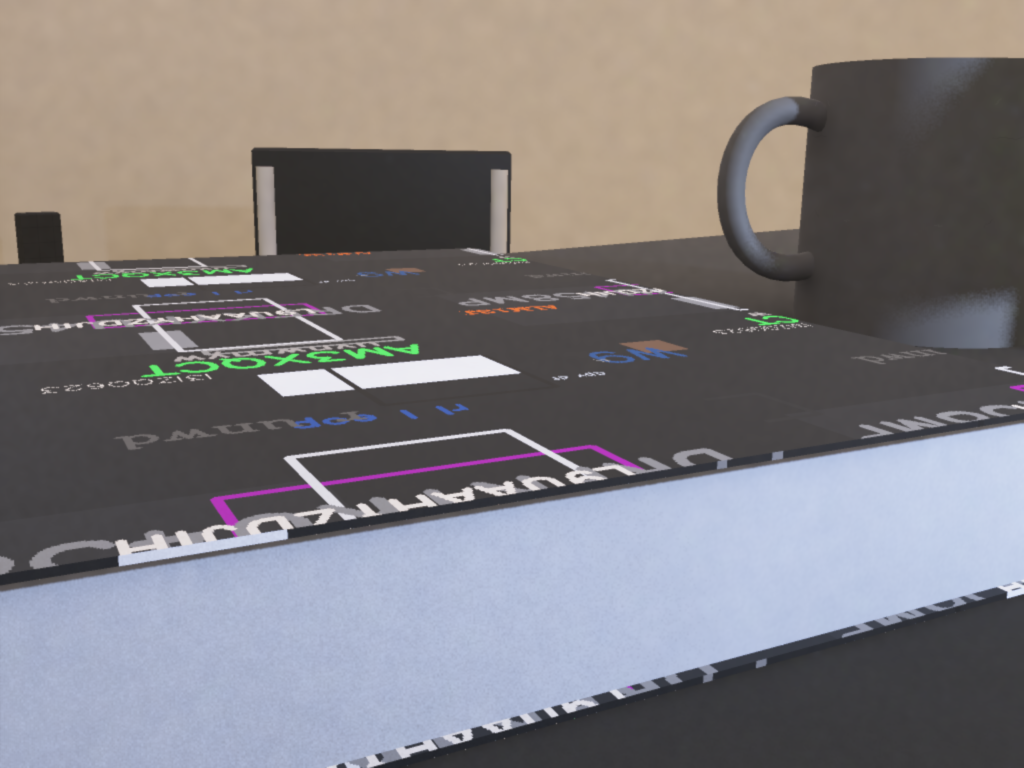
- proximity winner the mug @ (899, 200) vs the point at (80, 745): The point at (80, 745).
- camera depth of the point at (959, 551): 15.0 centimeters.
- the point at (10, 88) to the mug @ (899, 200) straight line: 294.9 centimeters.
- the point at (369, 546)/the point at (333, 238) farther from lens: The point at (333, 238).
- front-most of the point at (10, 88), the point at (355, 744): The point at (355, 744).
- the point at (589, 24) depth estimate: 295.5 centimeters.
